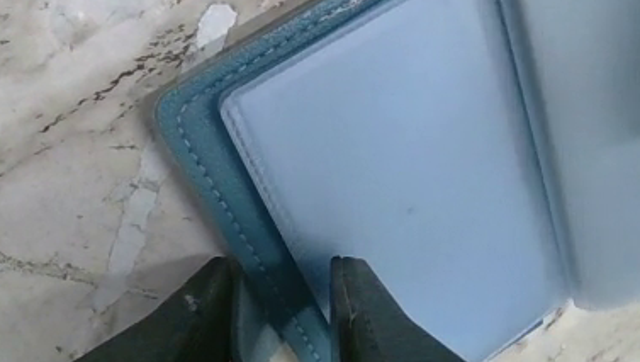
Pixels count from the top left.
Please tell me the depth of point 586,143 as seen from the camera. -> About 164 mm
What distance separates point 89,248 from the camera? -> About 139 mm
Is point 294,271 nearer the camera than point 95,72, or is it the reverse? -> Point 95,72
